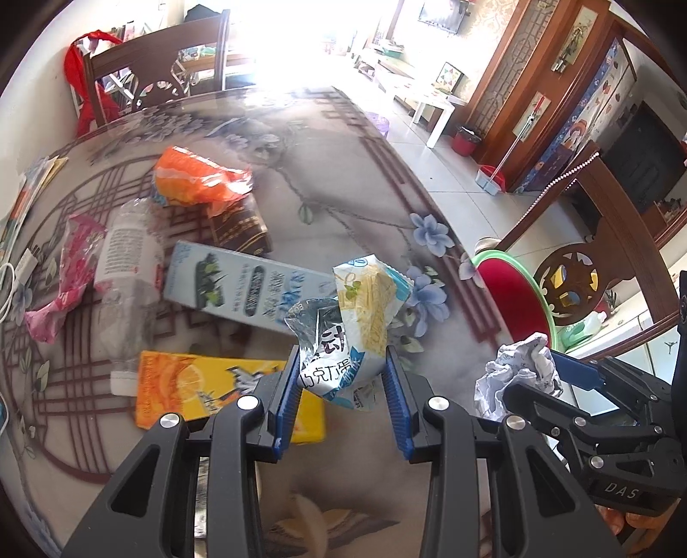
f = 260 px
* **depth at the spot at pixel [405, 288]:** 143mm
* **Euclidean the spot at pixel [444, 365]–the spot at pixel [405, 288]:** 127mm
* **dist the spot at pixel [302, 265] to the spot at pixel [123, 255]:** 166mm
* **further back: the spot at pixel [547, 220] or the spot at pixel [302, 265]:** the spot at pixel [547, 220]
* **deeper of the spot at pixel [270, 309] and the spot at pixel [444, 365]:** the spot at pixel [444, 365]
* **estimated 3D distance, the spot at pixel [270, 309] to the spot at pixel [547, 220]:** 2728mm
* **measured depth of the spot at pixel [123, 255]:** 156mm
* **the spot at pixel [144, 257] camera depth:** 171mm
